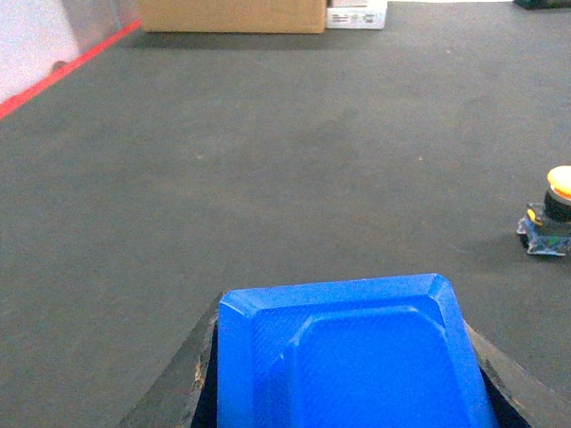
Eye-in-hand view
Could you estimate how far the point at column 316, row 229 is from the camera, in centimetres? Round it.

40 centimetres.

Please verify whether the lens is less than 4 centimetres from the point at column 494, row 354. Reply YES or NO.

NO

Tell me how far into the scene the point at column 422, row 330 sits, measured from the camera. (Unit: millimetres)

Roughly 68 millimetres.

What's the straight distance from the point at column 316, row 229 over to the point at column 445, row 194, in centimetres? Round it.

approx 16 centimetres

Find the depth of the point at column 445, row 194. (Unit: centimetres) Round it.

The point at column 445, row 194 sits about 43 centimetres away.

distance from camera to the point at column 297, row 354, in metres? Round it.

0.06 metres.

